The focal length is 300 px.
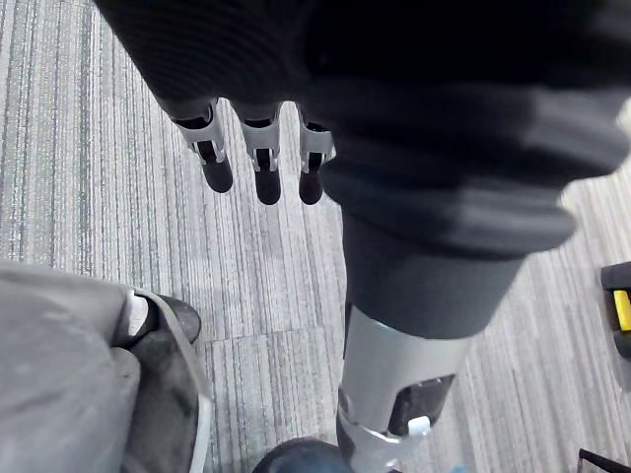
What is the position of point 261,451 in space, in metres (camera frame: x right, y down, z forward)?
(-0.082, 0.273, 0.395)

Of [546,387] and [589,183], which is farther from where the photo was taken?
[589,183]

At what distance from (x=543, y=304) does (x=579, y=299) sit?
16.9cm

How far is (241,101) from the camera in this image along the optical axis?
0.083 m

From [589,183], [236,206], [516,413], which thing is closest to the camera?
[236,206]

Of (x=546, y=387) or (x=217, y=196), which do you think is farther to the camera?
(x=546, y=387)

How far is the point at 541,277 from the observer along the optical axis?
2.417 ft

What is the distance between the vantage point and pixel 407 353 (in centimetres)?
7.4

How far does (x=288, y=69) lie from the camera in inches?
2.58

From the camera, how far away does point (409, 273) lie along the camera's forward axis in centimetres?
6.6

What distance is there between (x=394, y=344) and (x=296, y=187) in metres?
0.447

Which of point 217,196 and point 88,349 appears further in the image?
point 217,196

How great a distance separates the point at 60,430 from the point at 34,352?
1.31 inches

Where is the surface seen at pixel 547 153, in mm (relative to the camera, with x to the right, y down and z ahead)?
(40, -16, 53)

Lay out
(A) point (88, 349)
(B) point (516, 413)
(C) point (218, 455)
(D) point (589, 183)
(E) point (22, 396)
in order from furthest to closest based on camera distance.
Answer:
(D) point (589, 183) → (B) point (516, 413) → (C) point (218, 455) → (A) point (88, 349) → (E) point (22, 396)

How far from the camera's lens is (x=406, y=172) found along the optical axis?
61 millimetres

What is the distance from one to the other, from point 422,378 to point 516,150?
58 millimetres

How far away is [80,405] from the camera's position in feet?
0.418

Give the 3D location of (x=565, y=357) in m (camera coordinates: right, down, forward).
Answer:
(0.588, 0.271, 0.722)

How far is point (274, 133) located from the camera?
0.142 m

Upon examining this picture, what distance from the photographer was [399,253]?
66mm

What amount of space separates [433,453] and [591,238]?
0.820 m

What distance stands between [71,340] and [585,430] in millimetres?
1018
